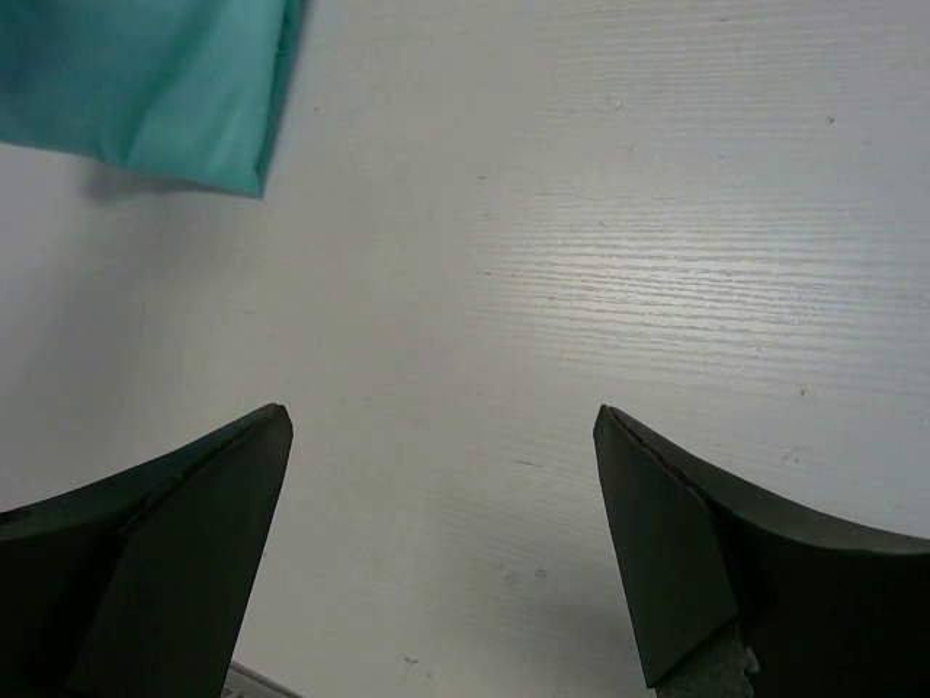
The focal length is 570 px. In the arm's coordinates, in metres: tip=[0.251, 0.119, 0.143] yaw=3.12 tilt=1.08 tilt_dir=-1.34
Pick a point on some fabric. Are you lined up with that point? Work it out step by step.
Fabric: pixel (166, 87)
Going straight down, the gripper lands at: (571, 429)
Gap right in the picture ≈ -0.239 m
Gap up in the picture ≈ 0.211 m
Picture right, in the arm's axes = (cos(yaw), sin(yaw)) = (cos(3.12), sin(3.12)) = (-1.000, 0.022)
Picture up, in the arm's axes = (-sin(yaw), cos(yaw)) = (-0.022, -1.000)
Move = gap right · picture right + gap up · picture up = -0.239 · (-1.000, 0.022) + 0.211 · (-0.022, -1.000) = (0.234, -0.216) m
New position = tip + move = (0.251, 0.119) + (0.234, -0.216) = (0.485, -0.097) m
Length of the move = √(0.234² + (-0.216)²) = 0.318 m
Lined up (within 0.02 m)? 0.318 ≥ 0.02, so no
